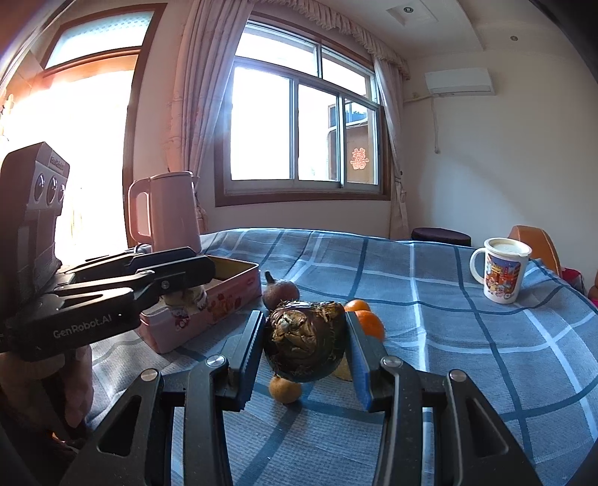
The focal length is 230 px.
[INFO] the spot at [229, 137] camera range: 120.1 centimeters
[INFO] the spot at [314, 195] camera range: 169.3 centimeters
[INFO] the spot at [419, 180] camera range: 226.4 centimeters
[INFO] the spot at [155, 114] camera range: 87.4 centimeters
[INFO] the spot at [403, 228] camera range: 230.3 centimeters
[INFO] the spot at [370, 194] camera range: 211.0 centimeters
